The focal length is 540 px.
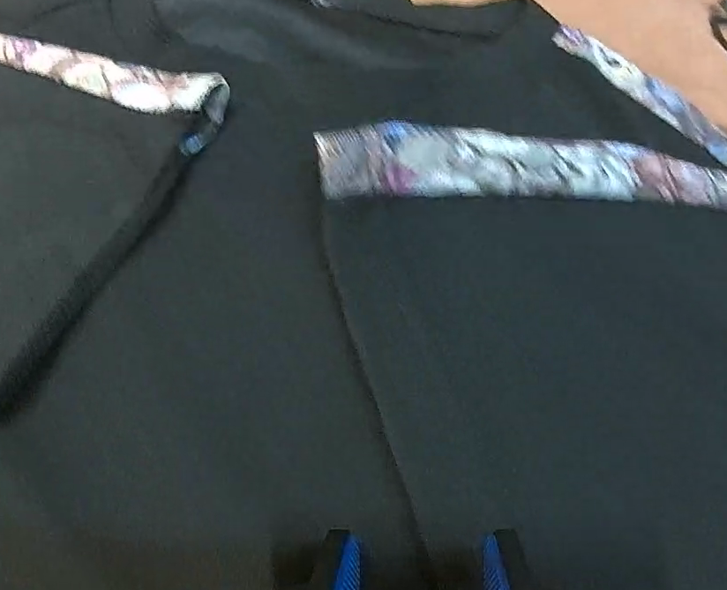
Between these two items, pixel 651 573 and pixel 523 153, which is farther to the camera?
pixel 523 153

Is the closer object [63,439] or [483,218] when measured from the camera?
[63,439]

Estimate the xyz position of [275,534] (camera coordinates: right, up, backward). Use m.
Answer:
(-0.021, -0.055, -0.117)

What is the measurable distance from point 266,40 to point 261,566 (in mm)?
171

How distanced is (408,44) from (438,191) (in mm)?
71

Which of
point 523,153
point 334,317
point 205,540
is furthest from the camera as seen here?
point 523,153

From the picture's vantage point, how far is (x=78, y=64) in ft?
0.543

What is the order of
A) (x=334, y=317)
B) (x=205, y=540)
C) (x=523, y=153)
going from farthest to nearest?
(x=523, y=153) → (x=334, y=317) → (x=205, y=540)

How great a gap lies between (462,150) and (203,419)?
116 mm

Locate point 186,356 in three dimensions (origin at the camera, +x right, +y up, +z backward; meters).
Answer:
(-0.044, -0.014, -0.130)

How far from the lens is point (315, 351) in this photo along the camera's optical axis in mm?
137

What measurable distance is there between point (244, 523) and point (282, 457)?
0.018m

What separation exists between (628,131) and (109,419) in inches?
8.37

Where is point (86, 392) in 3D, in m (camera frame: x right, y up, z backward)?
(-0.070, -0.021, -0.121)

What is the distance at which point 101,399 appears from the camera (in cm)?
12.1

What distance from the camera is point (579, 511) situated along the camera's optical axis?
13.3 cm

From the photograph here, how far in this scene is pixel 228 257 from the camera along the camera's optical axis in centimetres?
14.4

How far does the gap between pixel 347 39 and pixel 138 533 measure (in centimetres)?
17.5

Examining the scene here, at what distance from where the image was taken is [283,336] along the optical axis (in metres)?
0.138

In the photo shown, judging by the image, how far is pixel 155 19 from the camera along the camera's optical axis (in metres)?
0.179

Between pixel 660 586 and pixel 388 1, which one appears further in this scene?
pixel 388 1

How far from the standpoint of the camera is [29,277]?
0.423ft

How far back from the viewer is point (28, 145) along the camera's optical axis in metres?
0.147
